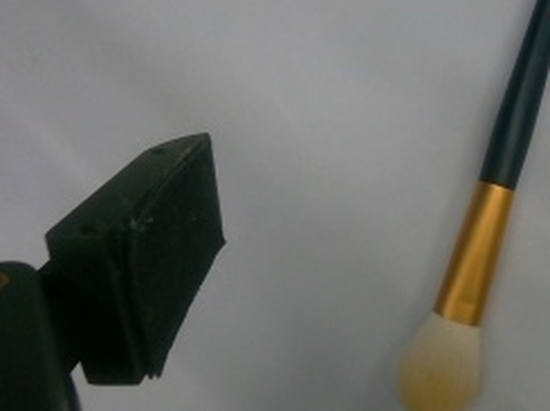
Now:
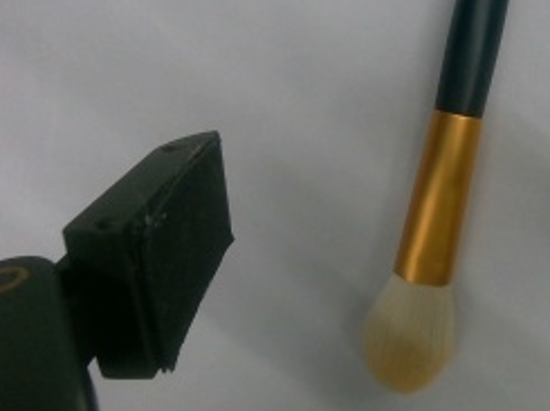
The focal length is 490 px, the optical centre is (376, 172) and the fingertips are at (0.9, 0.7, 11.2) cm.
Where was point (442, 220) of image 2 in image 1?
[478, 268]
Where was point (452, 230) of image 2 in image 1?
[486, 277]
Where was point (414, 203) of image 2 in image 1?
[455, 254]
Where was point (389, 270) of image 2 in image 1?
[428, 310]
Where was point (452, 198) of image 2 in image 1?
[488, 251]
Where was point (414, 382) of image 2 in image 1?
out of view
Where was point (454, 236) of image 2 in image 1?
[487, 284]
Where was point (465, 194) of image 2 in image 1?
[499, 250]
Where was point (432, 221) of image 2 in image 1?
[470, 268]
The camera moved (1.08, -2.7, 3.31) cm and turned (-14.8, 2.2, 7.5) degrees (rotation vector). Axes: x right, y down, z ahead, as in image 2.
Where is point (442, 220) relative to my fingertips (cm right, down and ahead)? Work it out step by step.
In image 1: (478, 268)
Lens distortion: small
Without the rotation = (478, 268) rotated by (14.8, -2.2, -7.5) degrees = (460, 128)
Shift in y = 128 − 220 = -92 px
Pixels from centre = 128 − 172 = -44 px
Depth = (focal length × move down − pixels from centre × move ahead) / shift = (490 × (-2.7) − (-44) × 3.31) / (-92) = (-1323 − (-145.64)) / (-92) = -1177.36 / (-92) = 12.8 cm
Right of the camera = (x − centre x) × depth / focal length = (442 − 376) × 12.8 / 490 = 1.7 cm
Down from the camera = (y − centre y) × depth / focal length = (220 − 172) × 12.8 / 490 = 1.3 cm
From the fingertips = (right, down, depth) − fingertips = (1.7, 1.3, 12.8) − (0.9, 0.7, 11.2) = (0.8, 0.6, 1.6) cm
Between the fingers? maybe
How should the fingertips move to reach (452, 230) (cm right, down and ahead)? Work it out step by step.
In image 1: (486, 277)
Lens distortion: small
Without the rotation = (486, 277) rotated by (14.8, -2.2, -7.5) degrees = (469, 135)
Shift in y = 135 − 230 = -95 px
Pixels from centre = 135 − 172 = -37 px
Depth = (focal length × move down − pixels from centre × move ahead) / shift = (490 × (-2.7) − (-37) × 3.31) / (-95) = (-1323 − (-122.47)) / (-95) = -1200.53 / (-95) = 12.6 cm
Right of the camera = (x − centre x) × depth / focal length = (452 − 376) × 12.6 / 490 = 2.0 cm
Down from the camera = (y − centre y) × depth / focal length = (230 − 172) × 12.6 / 490 = 1.5 cm
From the fingertips = (right, down, depth) − fingertips = (2.0, 1.5, 12.6) − (0.9, 0.7, 11.2) = (1.1, 0.8, 1.4) cm
Between the fingers? maybe
